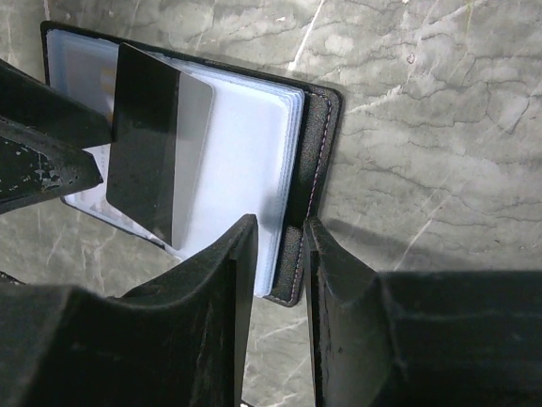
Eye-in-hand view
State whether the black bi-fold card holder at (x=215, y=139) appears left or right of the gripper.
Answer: left
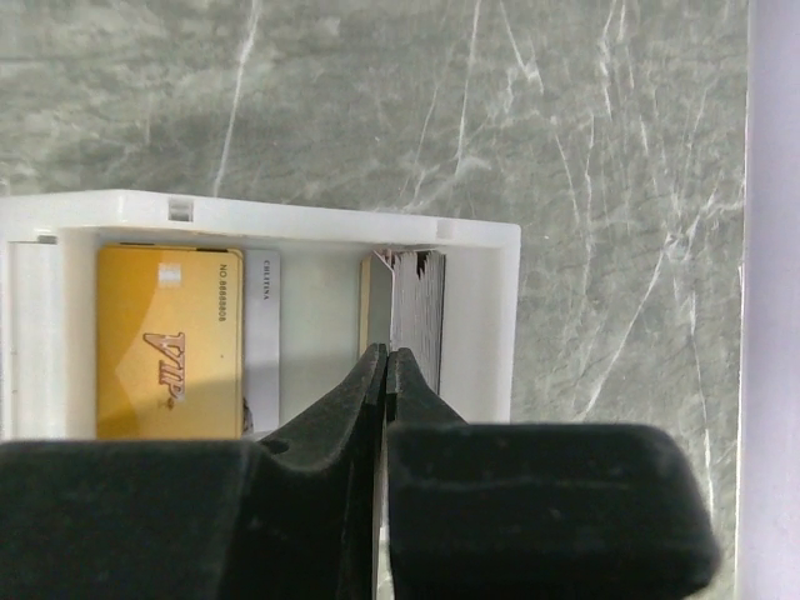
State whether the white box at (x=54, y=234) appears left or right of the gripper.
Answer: left
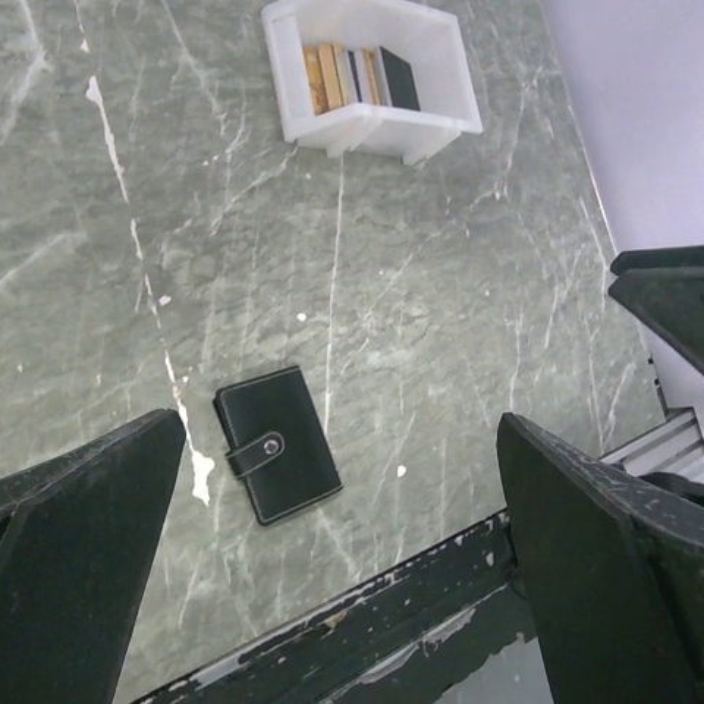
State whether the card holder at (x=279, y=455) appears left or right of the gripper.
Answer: left
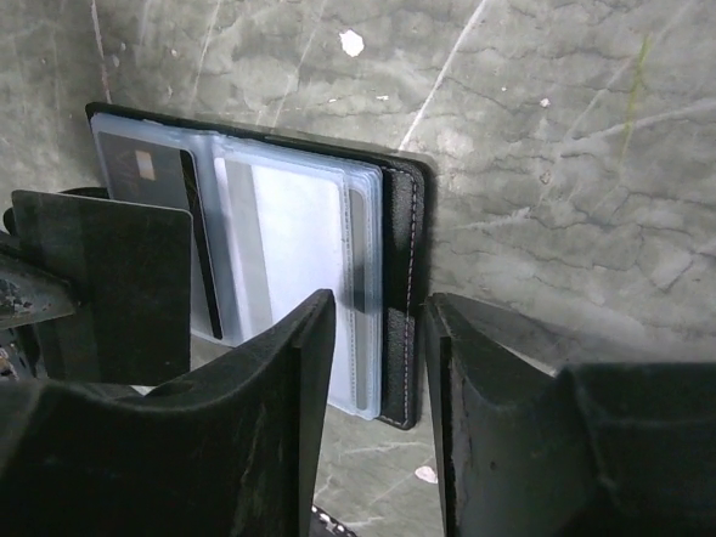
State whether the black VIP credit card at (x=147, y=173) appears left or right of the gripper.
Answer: left
